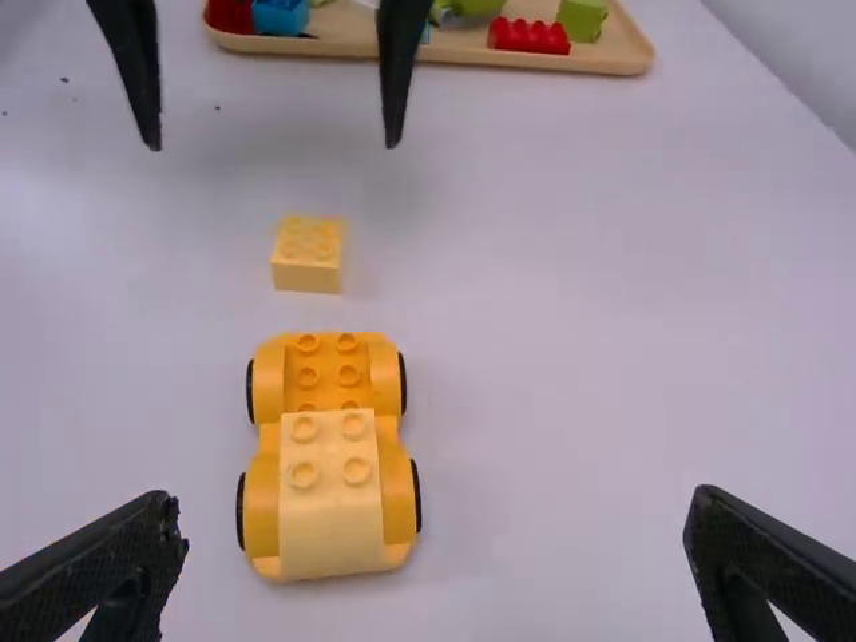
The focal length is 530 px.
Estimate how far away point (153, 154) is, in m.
0.31
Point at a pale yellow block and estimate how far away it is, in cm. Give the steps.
Location: (331, 496)
Edge pixels: (326, 411), (340, 574)
Size in pixels = √((340 - 326)² + (574 - 411)²) = 164 px
True size ≈ 5.2 cm
Distance from the camera = focal length · true size / size in pixels = 530 · 5.2 / 164 = 16.8 cm
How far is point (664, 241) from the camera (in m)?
0.32
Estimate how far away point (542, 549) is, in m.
0.20
